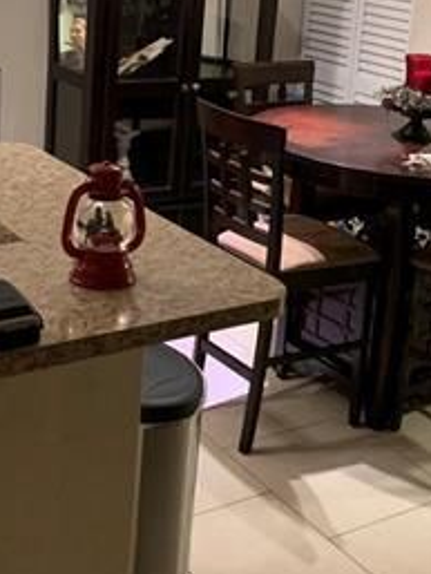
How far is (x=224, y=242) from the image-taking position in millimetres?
3227

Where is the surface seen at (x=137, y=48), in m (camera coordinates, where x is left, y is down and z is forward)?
(0.33, -1.01, 3.93)

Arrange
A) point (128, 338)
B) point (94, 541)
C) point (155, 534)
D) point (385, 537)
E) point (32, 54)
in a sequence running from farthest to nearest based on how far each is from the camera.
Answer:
1. point (32, 54)
2. point (385, 537)
3. point (155, 534)
4. point (94, 541)
5. point (128, 338)

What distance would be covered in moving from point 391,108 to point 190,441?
172 centimetres

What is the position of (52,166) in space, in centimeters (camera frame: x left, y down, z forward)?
(37, -28, 216)

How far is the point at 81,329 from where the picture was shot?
1405 millimetres

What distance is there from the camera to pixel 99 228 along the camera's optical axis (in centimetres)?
152

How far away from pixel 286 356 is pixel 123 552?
1.50 meters

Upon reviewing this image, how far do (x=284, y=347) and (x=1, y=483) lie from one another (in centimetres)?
206

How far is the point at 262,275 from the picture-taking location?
1.67m

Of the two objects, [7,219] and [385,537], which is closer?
[7,219]

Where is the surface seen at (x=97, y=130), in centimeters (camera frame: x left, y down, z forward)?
(49, -65, 391)

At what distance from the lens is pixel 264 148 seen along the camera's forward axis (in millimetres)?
2792

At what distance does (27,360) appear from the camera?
4.39 feet

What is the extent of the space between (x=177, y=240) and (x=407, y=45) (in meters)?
2.84

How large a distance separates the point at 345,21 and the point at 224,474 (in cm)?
255

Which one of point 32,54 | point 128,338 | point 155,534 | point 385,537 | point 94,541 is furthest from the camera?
point 32,54

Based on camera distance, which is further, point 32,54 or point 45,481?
point 32,54

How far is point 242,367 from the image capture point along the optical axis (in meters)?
3.03

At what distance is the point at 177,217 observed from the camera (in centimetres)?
429

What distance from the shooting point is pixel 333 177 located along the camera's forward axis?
295 cm

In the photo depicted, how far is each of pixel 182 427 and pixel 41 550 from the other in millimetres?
442
